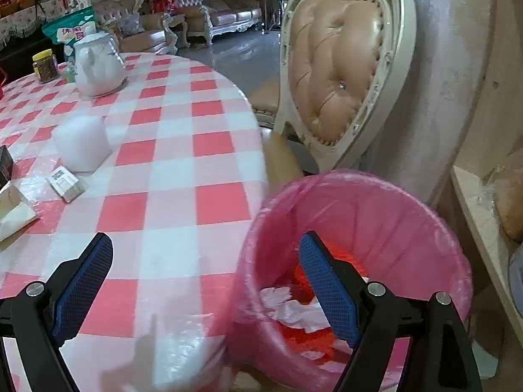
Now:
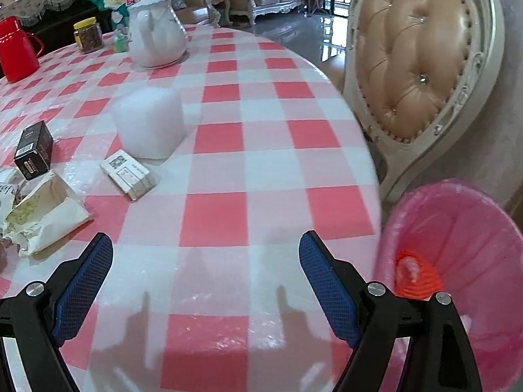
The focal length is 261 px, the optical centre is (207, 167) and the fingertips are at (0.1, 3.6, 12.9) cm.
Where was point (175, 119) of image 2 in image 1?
[100, 140]
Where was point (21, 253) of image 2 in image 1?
out of view
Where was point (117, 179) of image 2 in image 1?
[56, 188]
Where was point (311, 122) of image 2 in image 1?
[214, 134]
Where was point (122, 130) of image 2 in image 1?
[60, 151]
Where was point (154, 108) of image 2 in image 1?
[81, 132]
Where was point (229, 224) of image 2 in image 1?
[132, 216]
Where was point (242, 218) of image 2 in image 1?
[142, 211]
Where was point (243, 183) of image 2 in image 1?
[147, 185]
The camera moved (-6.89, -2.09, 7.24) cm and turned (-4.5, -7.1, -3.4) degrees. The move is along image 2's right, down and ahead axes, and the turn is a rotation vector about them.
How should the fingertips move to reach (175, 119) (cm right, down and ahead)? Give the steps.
Match in image 1: (100, 140)
Lens distortion: too large to triangulate
Depth ≈ 28.0 cm
Right of the camera = (x - centre x) · depth / focal length = (175 - 207) · 28.0 / 261 = -3.4 cm
Down from the camera = (y - centre y) · depth / focal length = (119 - 167) · 28.0 / 261 = -5.1 cm
From the fingertips = (right, down, depth) - fingertips = (-3.4, -5.1, 28.0) - (0.1, 3.6, 12.9) = (-3.5, -8.7, 15.1) cm
Between the fingers? no
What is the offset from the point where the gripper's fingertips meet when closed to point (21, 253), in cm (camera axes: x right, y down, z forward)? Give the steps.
Match in image 1: out of view, so can't triangulate
Depth ≈ 18.5 cm
Right of the camera ≈ -17.1 cm
Down from the camera ≈ 7.9 cm
From the fingertips = (right, down, depth) - fingertips = (-17.1, 7.9, 18.5) - (0.1, 3.6, 12.9) = (-17.2, 4.3, 5.6) cm
Between the fingers? no
